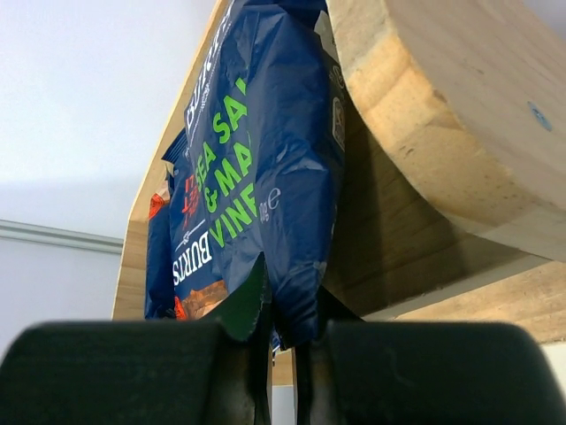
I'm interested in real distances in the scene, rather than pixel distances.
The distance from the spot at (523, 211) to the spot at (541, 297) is 25.6 cm.
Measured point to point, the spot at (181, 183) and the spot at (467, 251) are 23.9 cm apart.
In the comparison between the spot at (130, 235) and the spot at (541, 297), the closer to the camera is the spot at (541, 297).
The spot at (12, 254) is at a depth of 70.0 cm.
